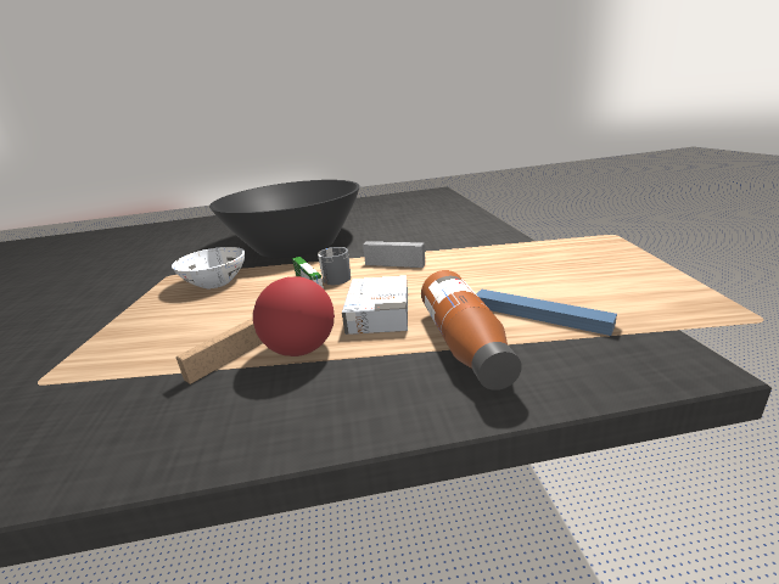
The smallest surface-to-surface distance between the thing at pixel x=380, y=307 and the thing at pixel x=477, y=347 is 1.4 centimeters.
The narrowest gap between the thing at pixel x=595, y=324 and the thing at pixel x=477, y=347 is 1.0 centimeters.
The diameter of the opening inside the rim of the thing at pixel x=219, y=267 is 8.0 centimeters.
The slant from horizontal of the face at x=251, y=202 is 61 deg.
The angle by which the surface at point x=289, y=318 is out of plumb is 24 deg.
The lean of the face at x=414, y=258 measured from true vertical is 0 deg.
